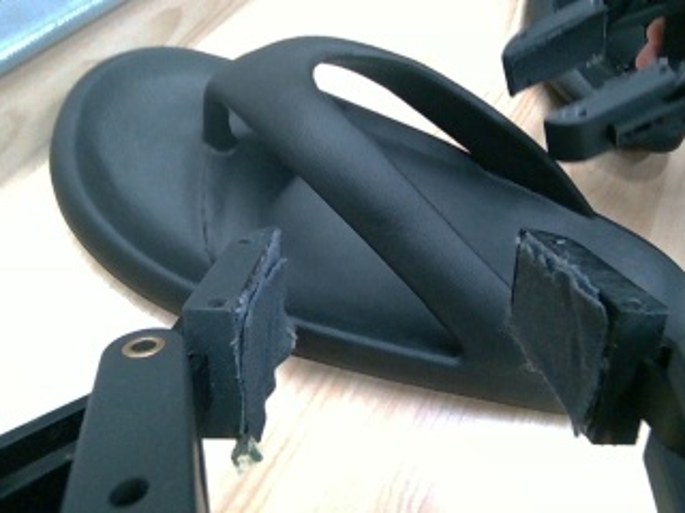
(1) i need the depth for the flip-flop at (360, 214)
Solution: 0.140 metres
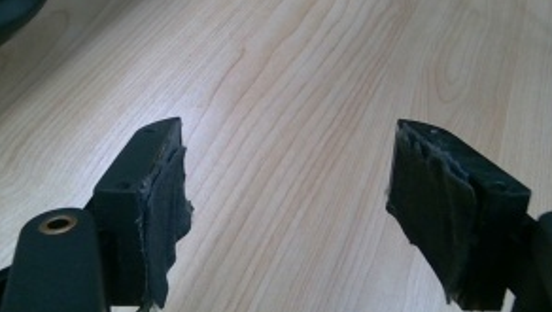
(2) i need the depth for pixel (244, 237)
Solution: 0.194 metres
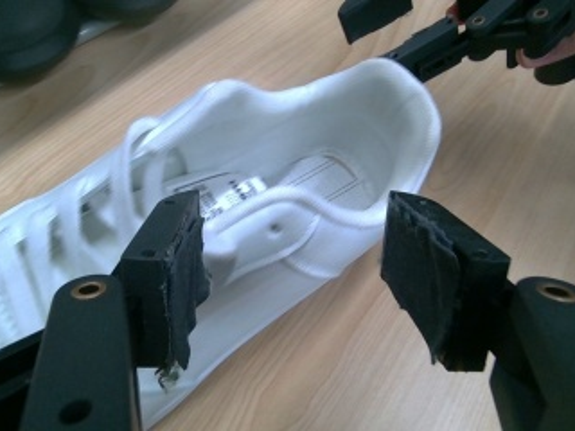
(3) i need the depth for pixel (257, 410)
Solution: 0.188 metres
